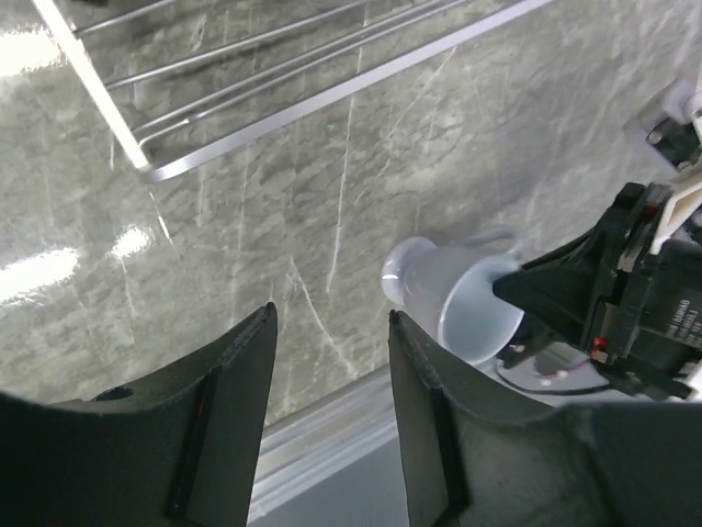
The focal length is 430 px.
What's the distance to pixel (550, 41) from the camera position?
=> about 375 mm
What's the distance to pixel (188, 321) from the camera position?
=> about 318 mm
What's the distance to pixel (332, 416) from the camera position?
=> about 416 mm
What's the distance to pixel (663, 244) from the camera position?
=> about 228 mm
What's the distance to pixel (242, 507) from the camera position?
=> about 106 mm
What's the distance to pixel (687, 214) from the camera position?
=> about 230 mm
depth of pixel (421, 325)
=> about 331 mm
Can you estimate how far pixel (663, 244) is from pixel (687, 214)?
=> about 21 mm
